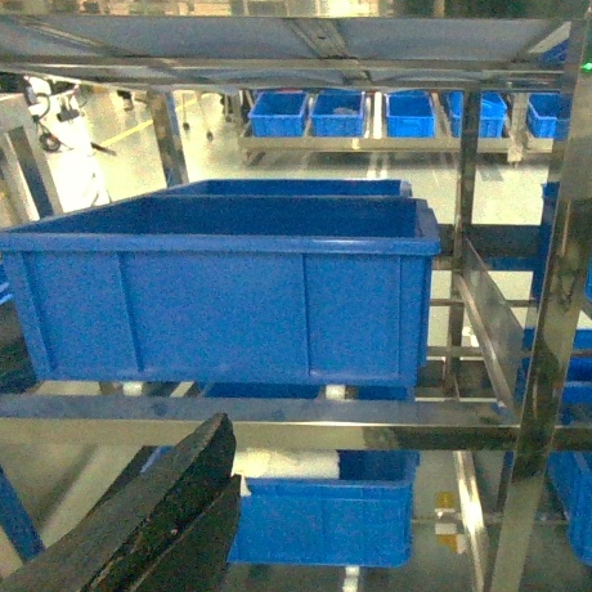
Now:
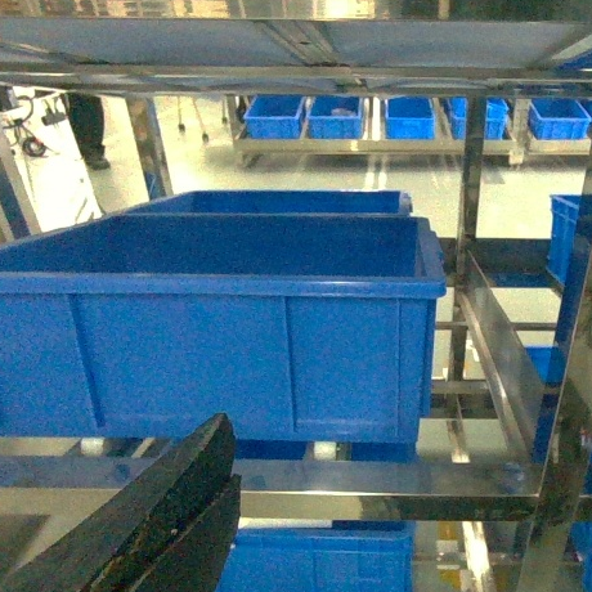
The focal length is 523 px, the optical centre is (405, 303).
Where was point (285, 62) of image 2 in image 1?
[301, 55]
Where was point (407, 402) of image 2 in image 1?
[406, 348]
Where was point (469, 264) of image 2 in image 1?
[465, 248]
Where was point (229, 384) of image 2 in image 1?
[253, 332]
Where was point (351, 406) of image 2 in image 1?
[358, 352]
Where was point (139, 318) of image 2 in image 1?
[177, 273]
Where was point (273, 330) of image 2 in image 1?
[292, 283]
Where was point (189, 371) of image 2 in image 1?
[219, 321]
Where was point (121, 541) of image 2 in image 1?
on the gripper
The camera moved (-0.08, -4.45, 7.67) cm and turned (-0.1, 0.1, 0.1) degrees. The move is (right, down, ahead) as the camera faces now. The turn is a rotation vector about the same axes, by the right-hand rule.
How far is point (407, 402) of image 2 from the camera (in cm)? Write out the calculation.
Match in image 1: (406, 348)
Lens distortion: small
Corrected for the turn = (406, 348) rotated by (0.1, -0.1, -0.1) degrees = (405, 347)
Disparity in y = 347 - 402 = -55 px
Pixels from centre = 347 - 303 = 44 px
Depth = (focal length * move down - pixels from centre * move ahead) / disparity = (523 * (-4.45) - 44 * 7.67) / (-55) = (-2327.35 - 337.48) / (-55) = -2664.83 / (-55) = 48.5 cm
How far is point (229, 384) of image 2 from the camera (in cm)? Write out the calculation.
Match in image 1: (253, 332)
Lens distortion: small
Corrected for the turn = (253, 332) rotated by (0.1, -0.1, -0.1) degrees = (252, 331)
Disparity in y = 331 - 384 = -53 px
Pixels from centre = 331 - 303 = 28 px
Depth = (focal length * move down - pixels from centre * move ahead) / disparity = (523 * (-4.45) - 28 * 7.67) / (-53) = (-2327.35 - 214.76) / (-53) = -2542.11 / (-53) = 48.0 cm
